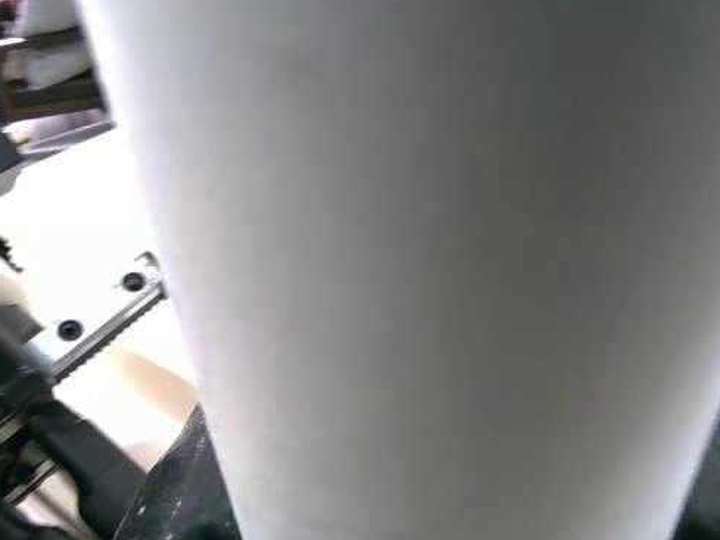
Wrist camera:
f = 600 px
Question: Could you estimate how far the point at 150,509 is from the camera?
Answer: Looks like 2.4 inches.

Question: 1 inch — is the point at 268,340 closer than that to the camera?
Answer: no

Question: Give me the depth of the point at 463,353.
Answer: About 1.9 inches.

Question: Quick one: depth of the point at 293,168?
Answer: Looks like 1.6 inches.

Question: What's the camera depth reading for the point at 268,87?
Answer: Maybe 1.6 inches.

